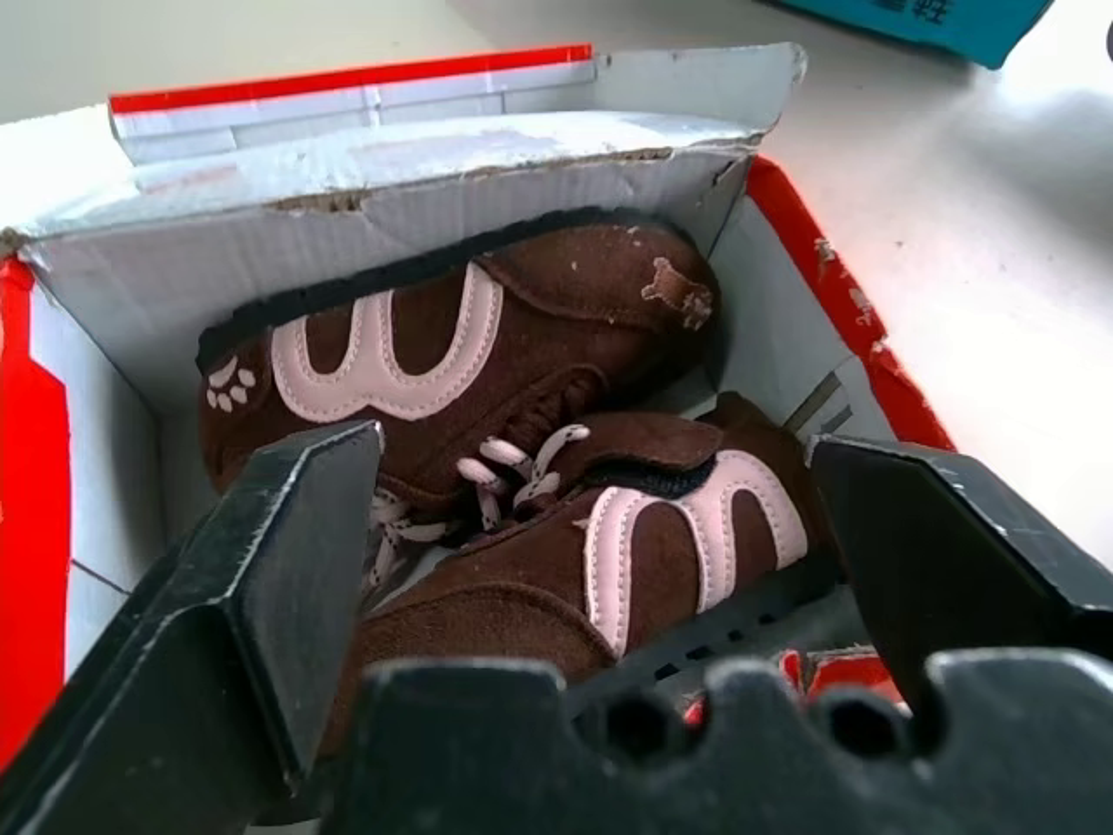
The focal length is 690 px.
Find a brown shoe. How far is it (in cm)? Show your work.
Location: (534, 322)
Edges: (396, 265), (525, 480)
Apparent size = √((525 - 396)² + (480 - 265)²) = 251 px
True size ≈ 7.0 cm
Depth = focal length × true size / apparent size = 690 × 7.0 / 251 = 19.2 cm
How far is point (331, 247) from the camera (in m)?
0.185
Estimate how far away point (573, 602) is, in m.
0.152
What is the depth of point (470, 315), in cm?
18.4
